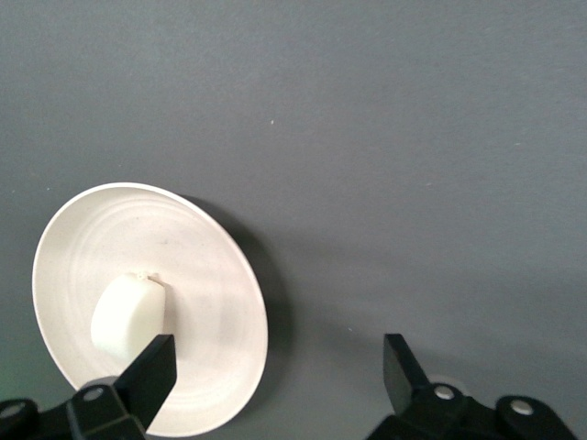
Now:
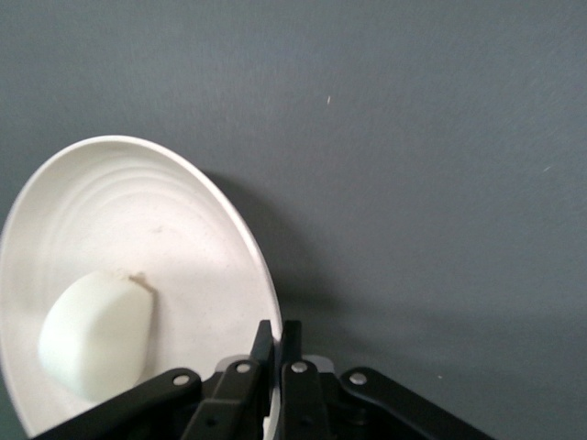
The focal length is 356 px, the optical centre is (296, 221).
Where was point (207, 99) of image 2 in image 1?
[179, 116]
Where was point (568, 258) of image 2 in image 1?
[440, 249]
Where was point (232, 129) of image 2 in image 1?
[198, 141]
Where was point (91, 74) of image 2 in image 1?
[87, 90]
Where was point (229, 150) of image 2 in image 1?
[197, 157]
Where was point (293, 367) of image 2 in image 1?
on the gripper
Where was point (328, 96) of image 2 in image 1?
[272, 119]
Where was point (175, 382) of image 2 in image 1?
on the gripper
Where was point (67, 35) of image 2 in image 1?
[65, 56]
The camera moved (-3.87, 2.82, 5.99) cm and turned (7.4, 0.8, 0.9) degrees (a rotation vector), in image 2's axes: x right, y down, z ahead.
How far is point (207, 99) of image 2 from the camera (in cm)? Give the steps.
In image 1: (179, 116)
Lens distortion: small
Corrected for the turn = (179, 116) rotated by (-7.4, -0.8, -0.9) degrees = (176, 166)
Disparity in y = 166 - 99 = 67 px
Pixels from centre = 166 - 221 = -55 px
Depth = (focal length * move down - pixels from centre * move ahead) / disparity = (356 * 2.82 - (-55) * 5.99) / 67 = (1003.92 - (-329.45)) / 67 = 1333.37 / 67 = 19.9 cm
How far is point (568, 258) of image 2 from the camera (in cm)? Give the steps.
In image 1: (440, 249)
Lens distortion: small
Corrected for the turn = (440, 249) rotated by (-7.4, -0.8, -0.9) degrees = (438, 293)
Disparity in x = 438 - 568 = -130 px
Pixels from centre = 438 - 296 = 142 px
Depth = (focal length * move right - pixels from centre * move ahead) / disparity = (356 * (-3.87) - 142 * 5.99) / (-130) = (-1377.72 - 850.58) / (-130) = -2228.3 / (-130) = 17.1 cm
